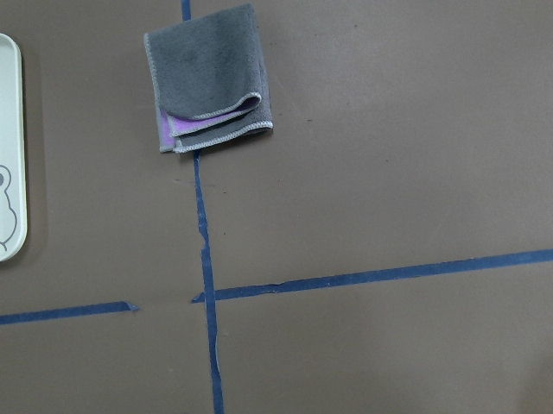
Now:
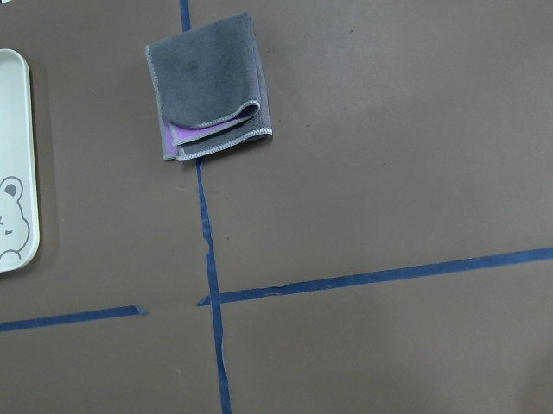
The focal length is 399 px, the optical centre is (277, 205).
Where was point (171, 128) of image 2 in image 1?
[168, 119]
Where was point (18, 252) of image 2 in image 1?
[4, 244]
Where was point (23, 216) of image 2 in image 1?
[11, 207]
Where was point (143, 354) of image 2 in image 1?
[133, 352]
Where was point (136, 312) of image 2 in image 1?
[127, 308]
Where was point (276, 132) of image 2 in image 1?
[276, 126]
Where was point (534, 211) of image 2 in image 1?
[537, 212]
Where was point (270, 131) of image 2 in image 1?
[270, 125]
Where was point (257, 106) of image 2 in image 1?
[258, 98]
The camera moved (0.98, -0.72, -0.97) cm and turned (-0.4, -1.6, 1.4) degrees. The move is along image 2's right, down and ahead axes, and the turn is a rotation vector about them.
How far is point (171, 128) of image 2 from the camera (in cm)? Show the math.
In image 1: (168, 119)
Lens distortion: small
Corrected for the turn = (168, 119) rotated by (0.4, 1.6, -1.4) degrees = (178, 119)
Disparity in y = 119 − 128 = -9 px, too small to triangulate
Depth ≈ 41.8 cm
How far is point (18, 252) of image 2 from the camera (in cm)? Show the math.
In image 1: (4, 244)
Lens distortion: small
Corrected for the turn = (4, 244) rotated by (0.4, 1.6, -1.4) degrees = (21, 247)
Disparity in y = 247 − 252 = -5 px, too small to triangulate
Depth ≈ 45.0 cm
